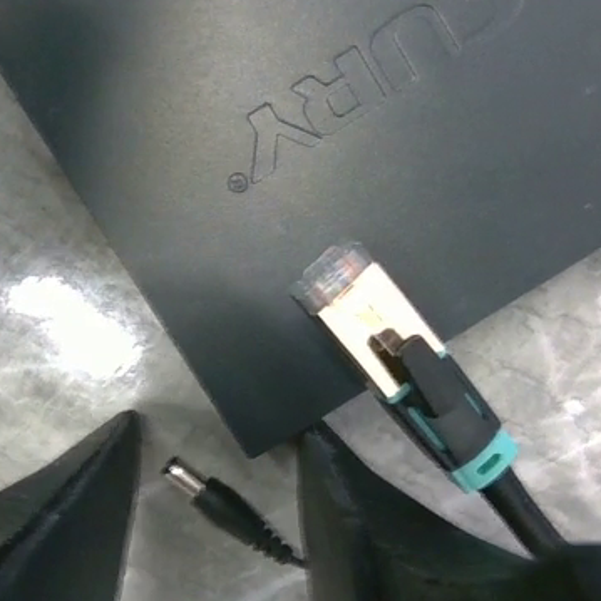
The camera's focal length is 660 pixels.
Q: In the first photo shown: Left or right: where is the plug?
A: left
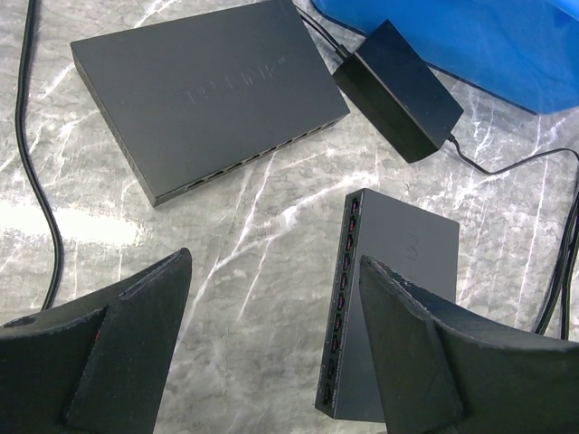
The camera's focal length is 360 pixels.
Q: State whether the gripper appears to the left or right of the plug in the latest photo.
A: left
